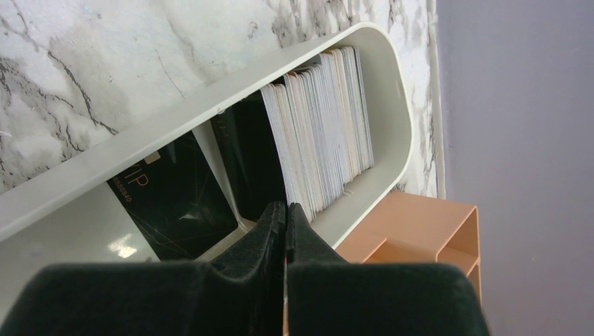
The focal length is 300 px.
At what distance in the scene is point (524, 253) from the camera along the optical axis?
396 millimetres

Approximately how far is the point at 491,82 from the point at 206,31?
1.101ft

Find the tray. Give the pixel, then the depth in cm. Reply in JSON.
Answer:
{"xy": [385, 175], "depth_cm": 20.7}

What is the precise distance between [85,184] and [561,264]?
0.487 metres

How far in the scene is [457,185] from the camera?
0.436 metres

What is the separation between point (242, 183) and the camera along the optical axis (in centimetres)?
19.6

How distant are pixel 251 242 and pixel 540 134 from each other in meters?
0.385

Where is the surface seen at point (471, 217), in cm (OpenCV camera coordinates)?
(16.4, 4.5, 28.7)

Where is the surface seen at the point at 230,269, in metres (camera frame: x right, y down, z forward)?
(-0.016, 0.023, 0.071)

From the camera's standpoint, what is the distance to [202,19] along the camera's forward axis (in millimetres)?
186

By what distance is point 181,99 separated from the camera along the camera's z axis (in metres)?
0.183

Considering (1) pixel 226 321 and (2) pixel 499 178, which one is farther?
(2) pixel 499 178

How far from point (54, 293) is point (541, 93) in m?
0.424

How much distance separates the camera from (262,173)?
0.177 m

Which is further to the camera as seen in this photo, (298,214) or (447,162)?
(447,162)

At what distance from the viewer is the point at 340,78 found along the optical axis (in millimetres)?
187

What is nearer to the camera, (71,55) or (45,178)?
(45,178)

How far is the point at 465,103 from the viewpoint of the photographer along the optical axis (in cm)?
39.0

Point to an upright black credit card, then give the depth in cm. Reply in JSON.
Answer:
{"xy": [249, 157], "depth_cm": 17.9}
